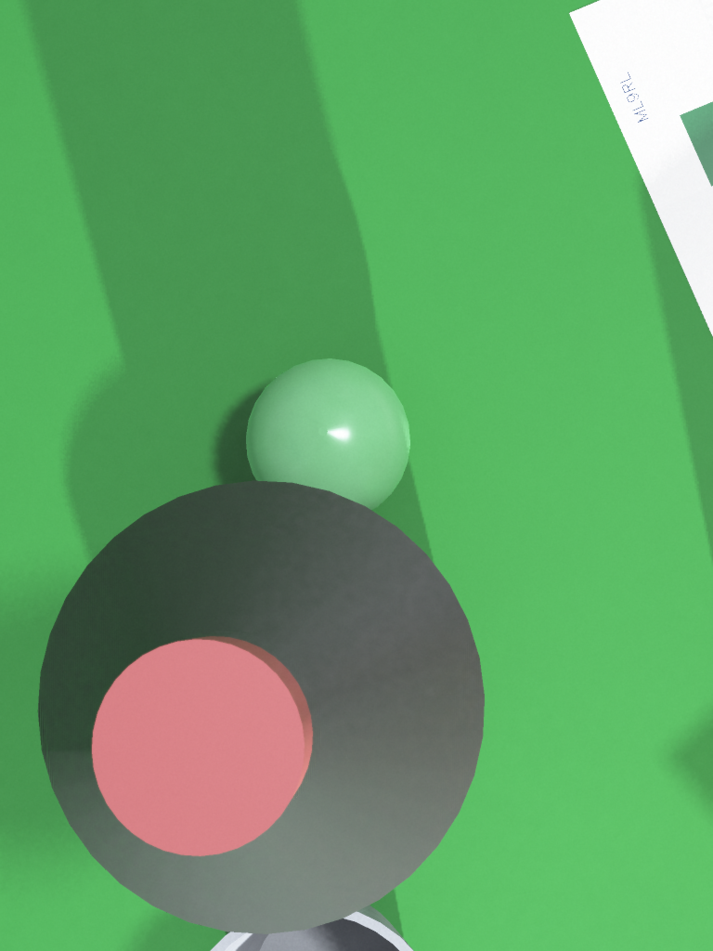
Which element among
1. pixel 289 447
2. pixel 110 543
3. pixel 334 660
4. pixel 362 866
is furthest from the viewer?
pixel 289 447

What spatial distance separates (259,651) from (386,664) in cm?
4.2

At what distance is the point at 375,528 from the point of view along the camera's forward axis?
10.67 inches

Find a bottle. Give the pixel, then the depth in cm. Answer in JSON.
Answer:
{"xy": [261, 707], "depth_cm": 19.6}

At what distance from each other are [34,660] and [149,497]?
73 millimetres

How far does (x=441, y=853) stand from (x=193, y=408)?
0.18 m

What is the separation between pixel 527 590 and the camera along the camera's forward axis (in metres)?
0.51

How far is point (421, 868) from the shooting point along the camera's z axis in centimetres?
49.8

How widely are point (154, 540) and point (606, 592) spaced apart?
273 millimetres

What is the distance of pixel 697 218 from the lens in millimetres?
514

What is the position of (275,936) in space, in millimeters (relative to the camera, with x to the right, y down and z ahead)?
(-29, 163, 494)

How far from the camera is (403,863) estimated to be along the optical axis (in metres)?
0.26

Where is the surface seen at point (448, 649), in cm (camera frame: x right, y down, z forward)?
(1.7, 3.3, 26.3)

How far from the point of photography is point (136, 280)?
0.52 m

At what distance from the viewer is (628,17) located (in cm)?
52.1

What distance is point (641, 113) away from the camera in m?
0.52

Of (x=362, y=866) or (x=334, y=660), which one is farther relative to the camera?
(x=362, y=866)

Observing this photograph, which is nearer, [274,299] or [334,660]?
[334,660]
